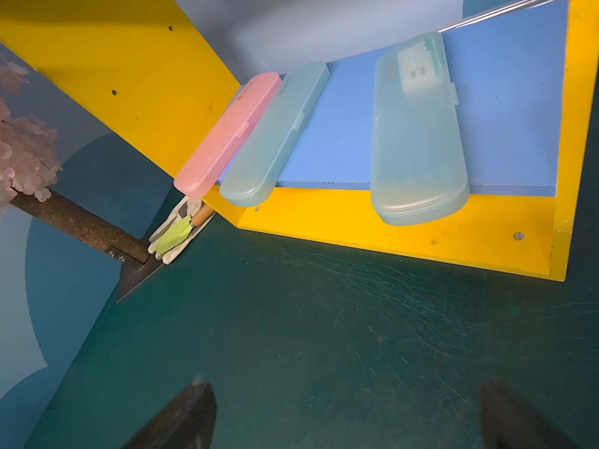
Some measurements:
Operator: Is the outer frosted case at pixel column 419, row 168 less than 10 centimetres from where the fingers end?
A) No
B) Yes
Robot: A
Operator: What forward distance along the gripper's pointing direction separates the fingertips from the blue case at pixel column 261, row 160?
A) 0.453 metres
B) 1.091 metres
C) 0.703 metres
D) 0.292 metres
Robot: D
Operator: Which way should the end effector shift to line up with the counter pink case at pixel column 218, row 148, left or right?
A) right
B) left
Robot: B
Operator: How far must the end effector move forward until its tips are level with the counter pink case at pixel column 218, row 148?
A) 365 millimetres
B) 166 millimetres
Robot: A
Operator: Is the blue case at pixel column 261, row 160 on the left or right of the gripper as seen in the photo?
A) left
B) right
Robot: A
